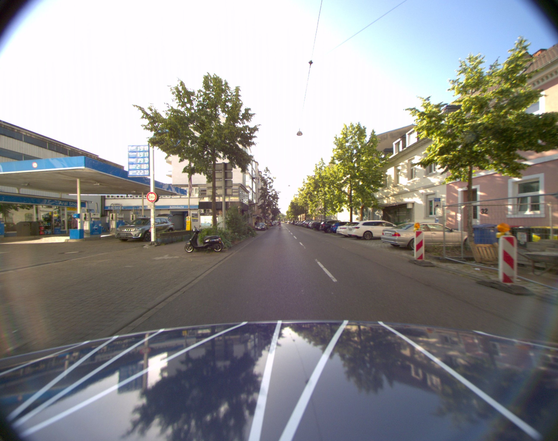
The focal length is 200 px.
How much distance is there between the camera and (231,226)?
14.1 metres

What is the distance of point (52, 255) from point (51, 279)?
4.81 metres

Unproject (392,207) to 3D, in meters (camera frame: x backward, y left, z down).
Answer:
(-21.59, -12.44, -1.73)

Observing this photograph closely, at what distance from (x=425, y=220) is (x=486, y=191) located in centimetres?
534

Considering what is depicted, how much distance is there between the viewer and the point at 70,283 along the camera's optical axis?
5.28 meters

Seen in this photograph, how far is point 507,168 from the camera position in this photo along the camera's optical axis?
6.31m

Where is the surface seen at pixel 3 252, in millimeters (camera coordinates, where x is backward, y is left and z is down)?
(-9523, 13429, 1445)

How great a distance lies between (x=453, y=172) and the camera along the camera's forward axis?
7.44 m

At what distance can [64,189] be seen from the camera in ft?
51.6

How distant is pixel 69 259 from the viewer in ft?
25.7

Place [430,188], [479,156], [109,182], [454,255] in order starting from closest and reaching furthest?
[479,156] < [454,255] < [109,182] < [430,188]

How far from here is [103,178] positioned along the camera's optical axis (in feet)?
39.5

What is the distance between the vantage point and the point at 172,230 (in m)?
15.5

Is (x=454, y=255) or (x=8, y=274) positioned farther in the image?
(x=454, y=255)

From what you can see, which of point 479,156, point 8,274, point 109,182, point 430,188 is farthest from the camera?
point 430,188

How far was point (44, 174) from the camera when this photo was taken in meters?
11.1

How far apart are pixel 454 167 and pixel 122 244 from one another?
17.5 meters

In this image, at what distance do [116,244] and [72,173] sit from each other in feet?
14.6

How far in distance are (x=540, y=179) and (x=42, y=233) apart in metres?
32.5

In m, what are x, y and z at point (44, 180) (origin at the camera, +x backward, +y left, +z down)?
(-12.38, 14.91, -2.68)

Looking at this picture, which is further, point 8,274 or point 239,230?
point 239,230

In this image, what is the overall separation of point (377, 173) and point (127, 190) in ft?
77.4
